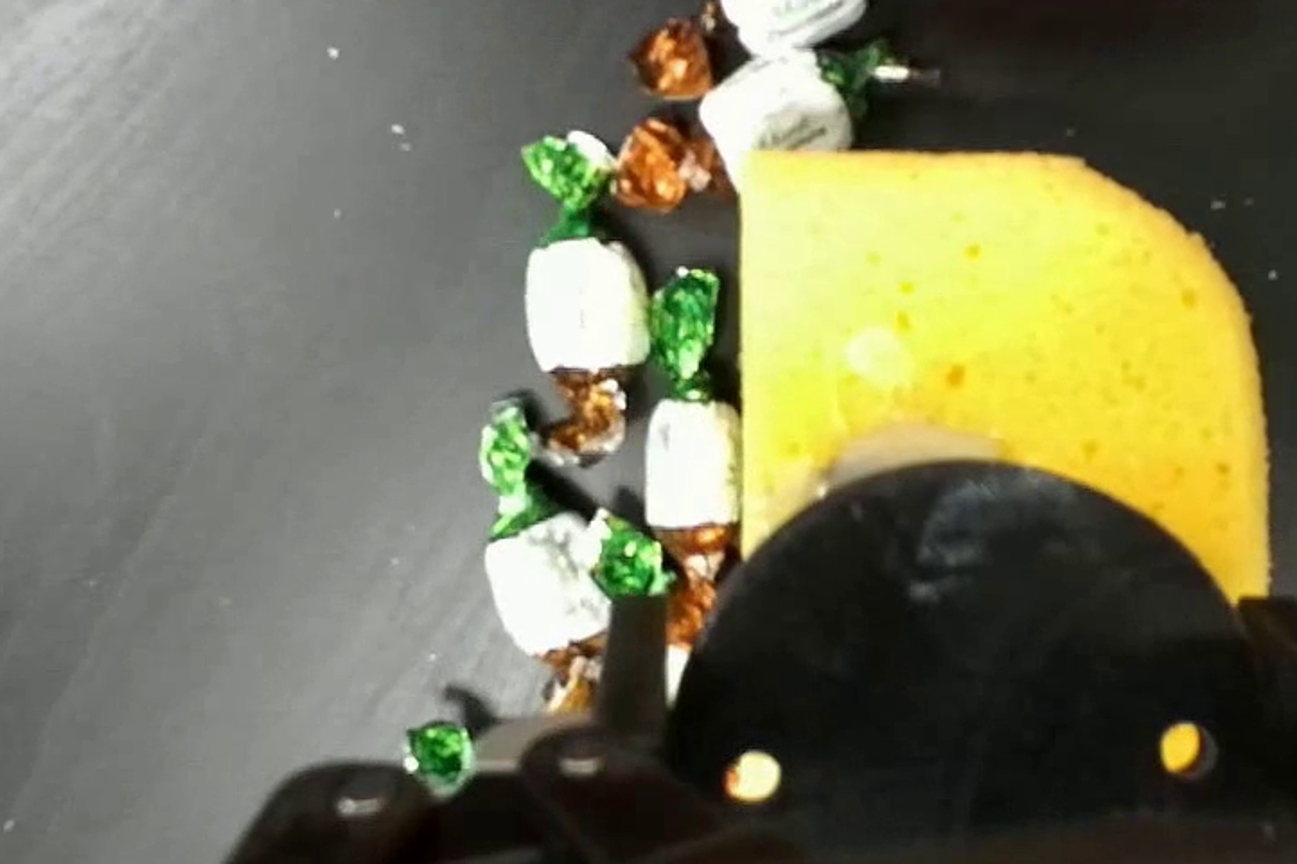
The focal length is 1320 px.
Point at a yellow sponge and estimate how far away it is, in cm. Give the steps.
Location: (985, 300)
Endpoints: (741, 369), (1259, 377)
Apparent span = √((1259 - 741)² + (377 - 369)²) = 518 px
Actual span ≈ 6.6 cm
Distance = focal length · actual span / apparent span = 1320 · 6.6 / 518 = 16.8 cm
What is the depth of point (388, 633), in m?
0.25
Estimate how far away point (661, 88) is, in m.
0.23
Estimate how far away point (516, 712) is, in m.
0.25
